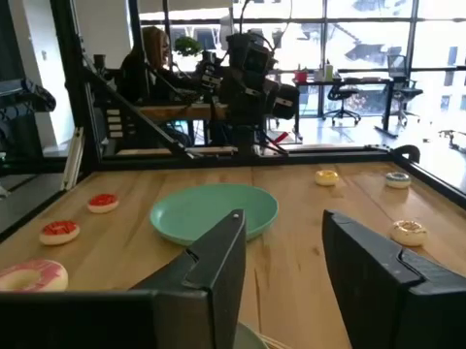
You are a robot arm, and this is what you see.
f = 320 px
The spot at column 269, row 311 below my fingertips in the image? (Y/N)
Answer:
Y.
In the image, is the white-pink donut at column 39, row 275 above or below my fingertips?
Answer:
Below.
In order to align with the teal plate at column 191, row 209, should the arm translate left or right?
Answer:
Left.
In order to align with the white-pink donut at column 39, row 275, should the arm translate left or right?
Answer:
Left.
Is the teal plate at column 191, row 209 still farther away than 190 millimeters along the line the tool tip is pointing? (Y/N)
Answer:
Y.
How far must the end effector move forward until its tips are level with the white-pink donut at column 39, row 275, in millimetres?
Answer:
182 millimeters.
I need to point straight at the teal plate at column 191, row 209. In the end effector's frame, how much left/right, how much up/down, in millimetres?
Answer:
126 millimeters left; 189 millimeters down.
